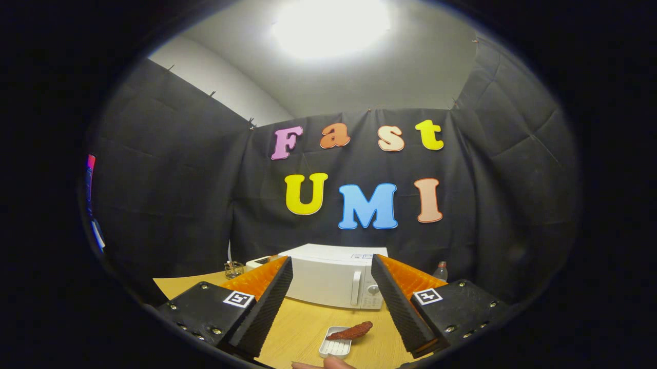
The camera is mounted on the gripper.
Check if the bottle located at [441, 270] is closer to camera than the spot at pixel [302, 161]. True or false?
True.

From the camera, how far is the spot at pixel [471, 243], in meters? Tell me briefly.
Approximately 0.738m.

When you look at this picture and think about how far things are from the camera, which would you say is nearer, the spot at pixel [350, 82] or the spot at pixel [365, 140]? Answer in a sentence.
It's the spot at pixel [365, 140].

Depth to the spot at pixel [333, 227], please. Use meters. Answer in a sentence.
I'd estimate 0.992m.

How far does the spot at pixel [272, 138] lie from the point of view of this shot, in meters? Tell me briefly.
1.305m or so.

